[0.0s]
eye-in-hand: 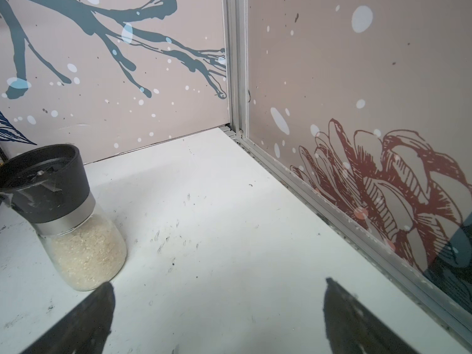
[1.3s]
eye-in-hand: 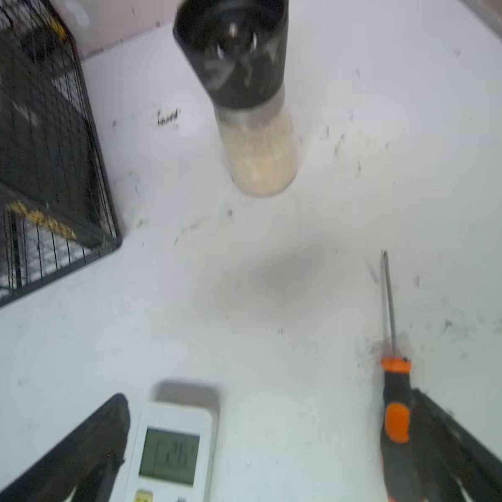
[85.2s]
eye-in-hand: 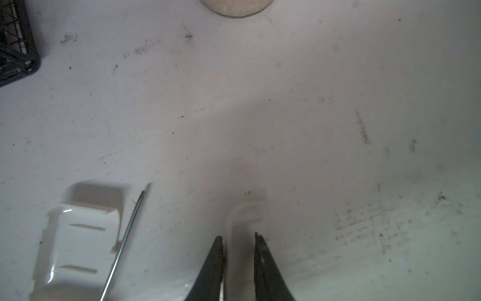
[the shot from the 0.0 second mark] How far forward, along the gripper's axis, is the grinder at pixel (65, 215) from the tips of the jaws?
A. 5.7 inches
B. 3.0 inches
B
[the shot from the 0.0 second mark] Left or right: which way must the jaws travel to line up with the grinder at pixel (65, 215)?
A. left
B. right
A
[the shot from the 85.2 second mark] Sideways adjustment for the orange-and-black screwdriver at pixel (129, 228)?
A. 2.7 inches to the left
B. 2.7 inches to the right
A
